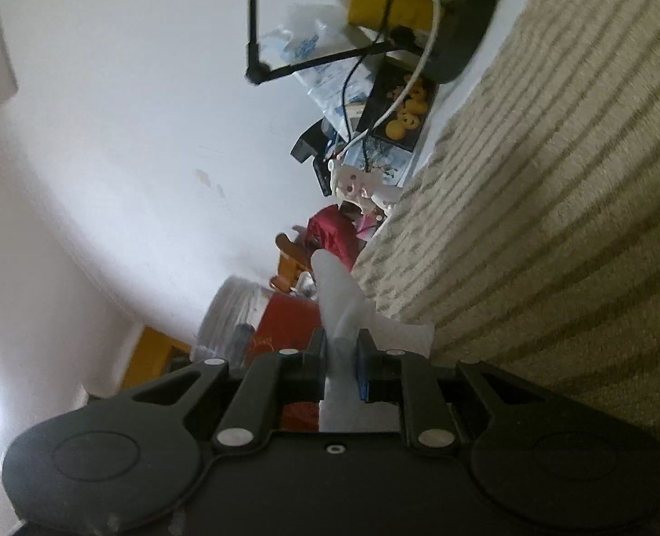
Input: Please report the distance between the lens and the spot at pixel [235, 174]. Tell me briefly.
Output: In camera coordinates, the spot at pixel [235, 174] has a depth of 91.3 centimeters.
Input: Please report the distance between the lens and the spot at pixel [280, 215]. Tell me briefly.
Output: In camera coordinates, the spot at pixel [280, 215] has a depth of 102.5 centimeters.
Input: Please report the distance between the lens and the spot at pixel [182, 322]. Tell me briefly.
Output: In camera coordinates, the spot at pixel [182, 322] has a depth of 247.7 centimeters.
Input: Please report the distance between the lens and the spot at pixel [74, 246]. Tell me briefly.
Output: In camera coordinates, the spot at pixel [74, 246] has a depth of 181.2 centimeters.
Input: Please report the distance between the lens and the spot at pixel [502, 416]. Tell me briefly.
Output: In camera coordinates, the spot at pixel [502, 416] has a depth of 5.8 centimeters.
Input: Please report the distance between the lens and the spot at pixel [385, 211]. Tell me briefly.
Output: In camera coordinates, the spot at pixel [385, 211] has a depth of 41.2 centimeters.
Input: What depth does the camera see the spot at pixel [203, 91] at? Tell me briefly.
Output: The distance from the camera to the spot at pixel [203, 91] is 68.1 centimeters.
